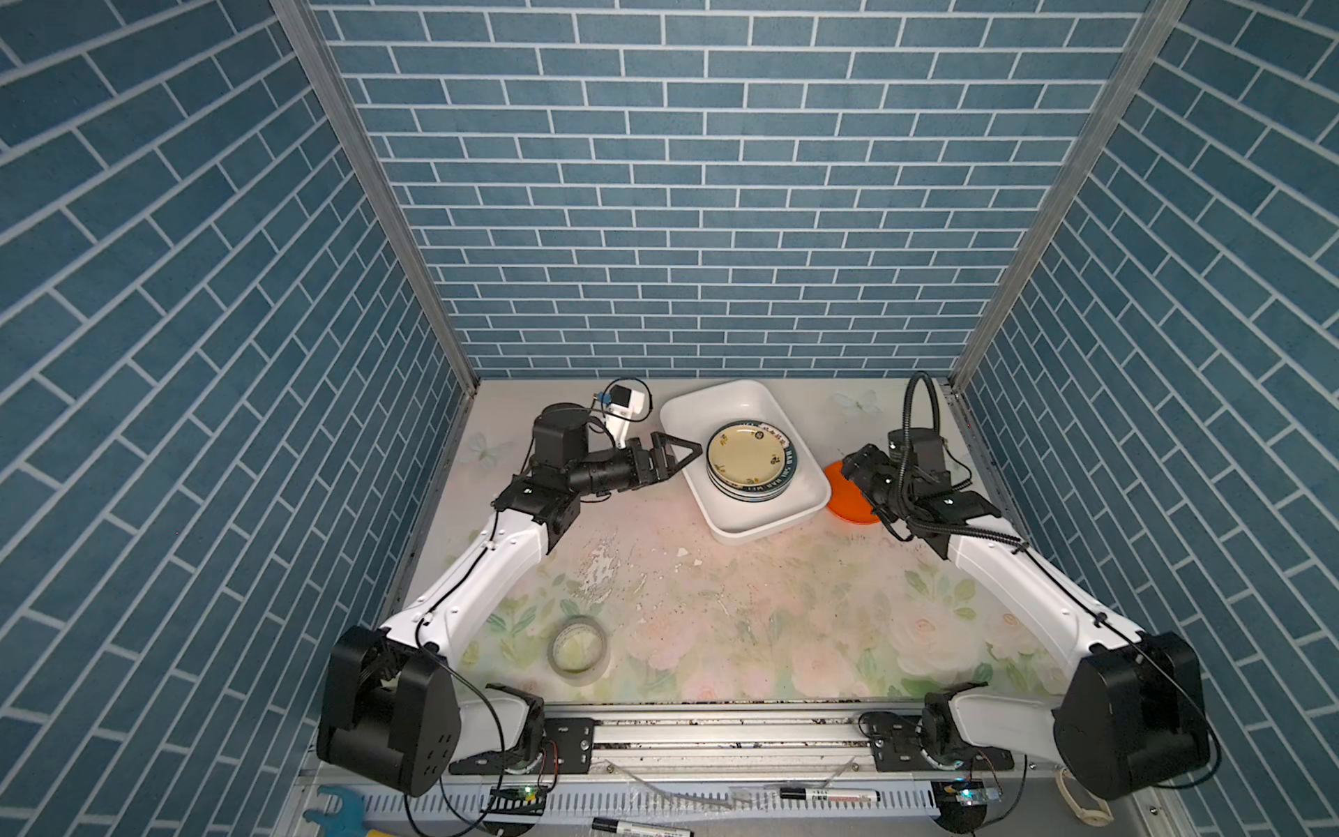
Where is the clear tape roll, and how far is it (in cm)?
(579, 648), 84.7 cm
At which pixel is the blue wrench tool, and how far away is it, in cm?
(350, 821), 68.7 cm
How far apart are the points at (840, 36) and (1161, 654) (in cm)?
84.5
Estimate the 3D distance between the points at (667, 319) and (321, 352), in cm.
64.1
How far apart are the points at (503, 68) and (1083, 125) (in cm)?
93.8
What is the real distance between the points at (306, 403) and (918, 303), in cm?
114.6
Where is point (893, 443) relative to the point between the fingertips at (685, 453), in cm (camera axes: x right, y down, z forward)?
27.6, -1.9, -9.0
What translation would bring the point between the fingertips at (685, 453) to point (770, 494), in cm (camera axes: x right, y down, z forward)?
16.3, 9.3, 23.5
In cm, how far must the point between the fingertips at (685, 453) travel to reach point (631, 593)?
31.0
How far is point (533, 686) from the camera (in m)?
0.810
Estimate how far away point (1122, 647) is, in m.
0.433
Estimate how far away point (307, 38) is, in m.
0.737
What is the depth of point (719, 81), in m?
0.799
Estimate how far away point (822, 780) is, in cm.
72.3
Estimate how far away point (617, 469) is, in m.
0.691
